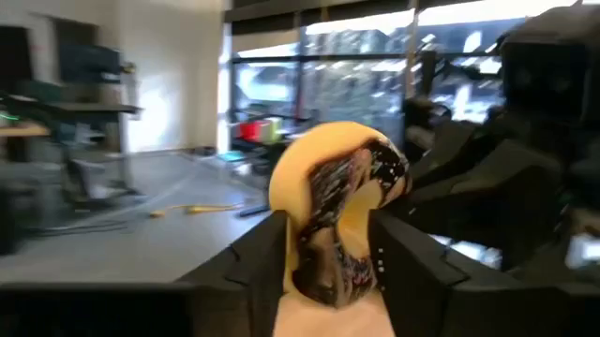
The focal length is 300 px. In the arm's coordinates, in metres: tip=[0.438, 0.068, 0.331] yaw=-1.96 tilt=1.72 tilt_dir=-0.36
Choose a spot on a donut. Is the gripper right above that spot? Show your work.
Donut: pixel (337, 207)
Going straight down, the gripper lands at: (330, 224)
Offset right in the image ≈ 0.003 m
Offset up in the image ≈ 0.004 m
Image right, in the arm's axes = (cos(yaw), sin(yaw)) = (cos(-1.96), sin(-1.96)) = (-0.379, -0.925)
Image up, in the arm's axes = (-sin(yaw), cos(yaw)) = (0.925, -0.379)
Move = offset right × image right + offset up × image up = 0.003 × (-0.379, -0.925) + 0.004 × (0.925, -0.379) = (0.003, -0.004) m
Target = tip + move = (0.438, 0.068) + (0.003, -0.004) = (0.441, 0.064) m
Length of the move = √(0.003² + (-0.004)²) = 0.005 m
Lined up (within 0.02 m)? 0.005 < 0.02, so yes
